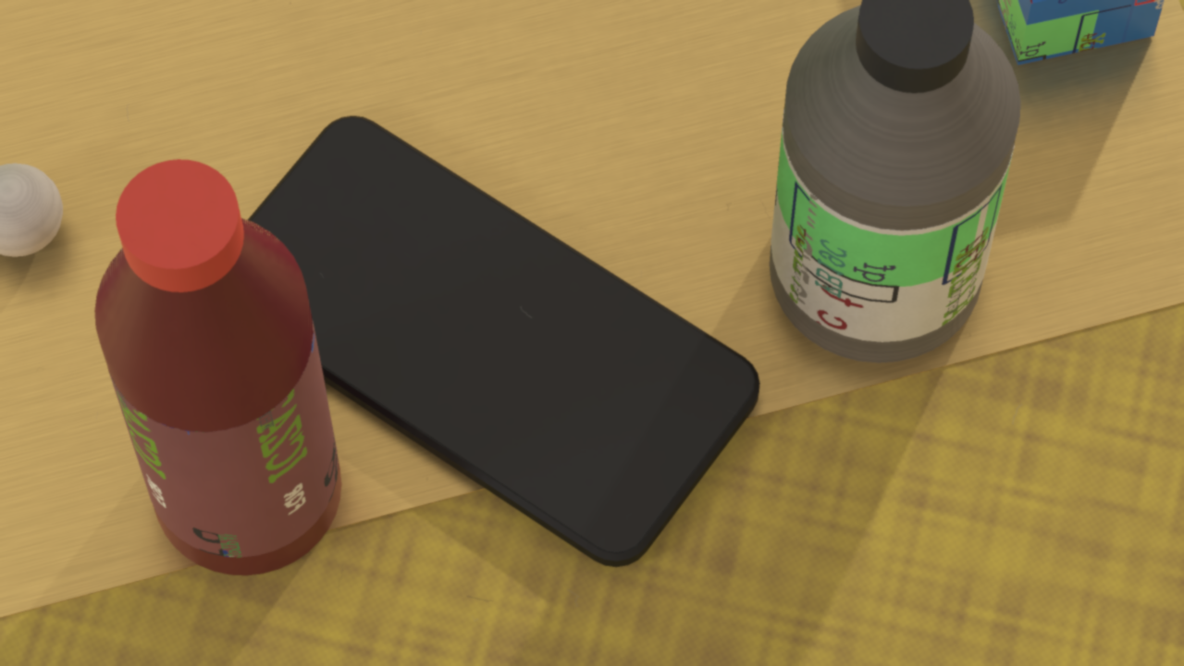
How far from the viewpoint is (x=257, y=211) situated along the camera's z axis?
101.3 cm

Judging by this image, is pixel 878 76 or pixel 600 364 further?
pixel 600 364

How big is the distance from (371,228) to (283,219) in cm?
2.7

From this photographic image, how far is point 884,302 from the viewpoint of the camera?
37.88 inches

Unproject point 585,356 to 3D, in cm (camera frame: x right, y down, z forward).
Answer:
(-0.2, 0.7, 99.2)

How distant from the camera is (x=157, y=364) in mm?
855

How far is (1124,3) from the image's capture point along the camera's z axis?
1021 millimetres

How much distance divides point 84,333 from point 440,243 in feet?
0.358

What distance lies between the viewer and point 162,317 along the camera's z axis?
2.765 ft

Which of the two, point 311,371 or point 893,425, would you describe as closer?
point 311,371

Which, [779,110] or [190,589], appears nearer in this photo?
[190,589]

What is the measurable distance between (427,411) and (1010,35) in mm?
218

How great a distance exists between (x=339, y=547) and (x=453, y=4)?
18.3 cm

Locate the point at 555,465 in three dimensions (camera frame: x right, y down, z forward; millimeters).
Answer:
(-11, 38, 978)

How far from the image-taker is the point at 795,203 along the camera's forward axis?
3.090 ft

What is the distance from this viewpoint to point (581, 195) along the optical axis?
1.024 metres

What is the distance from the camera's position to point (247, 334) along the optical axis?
85.2cm
